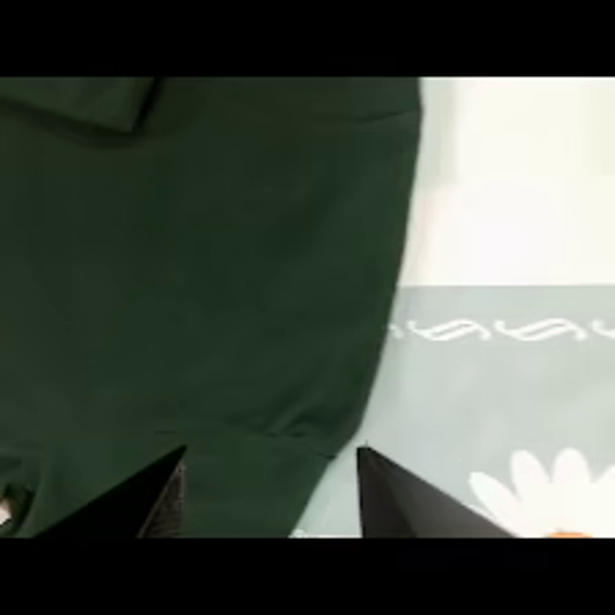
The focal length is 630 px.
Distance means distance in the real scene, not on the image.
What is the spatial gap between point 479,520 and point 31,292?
0.878ft

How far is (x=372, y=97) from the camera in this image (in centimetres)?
24.2

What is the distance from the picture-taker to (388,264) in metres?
0.268

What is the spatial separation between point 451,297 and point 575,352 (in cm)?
5.4

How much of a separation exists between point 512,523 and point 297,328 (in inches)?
5.48

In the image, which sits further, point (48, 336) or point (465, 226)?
point (48, 336)

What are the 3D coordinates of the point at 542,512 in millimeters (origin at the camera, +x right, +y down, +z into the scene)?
(128, 80, 295)

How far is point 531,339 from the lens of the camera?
262mm

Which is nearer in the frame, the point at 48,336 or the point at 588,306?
the point at 588,306

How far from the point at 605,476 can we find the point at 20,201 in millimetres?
302

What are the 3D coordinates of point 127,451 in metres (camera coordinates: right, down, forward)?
(-0.080, 0.063, 0.361)

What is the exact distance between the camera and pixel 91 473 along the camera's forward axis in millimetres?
375

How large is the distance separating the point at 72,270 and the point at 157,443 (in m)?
0.105

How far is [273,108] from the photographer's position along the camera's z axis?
0.840ft

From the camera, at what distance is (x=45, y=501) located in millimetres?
394

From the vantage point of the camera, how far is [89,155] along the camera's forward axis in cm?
29.2

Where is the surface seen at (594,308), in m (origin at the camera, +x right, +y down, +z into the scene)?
(0.129, -0.013, 0.250)

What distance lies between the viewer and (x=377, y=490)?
171 mm

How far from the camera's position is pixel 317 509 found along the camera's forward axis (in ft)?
1.108
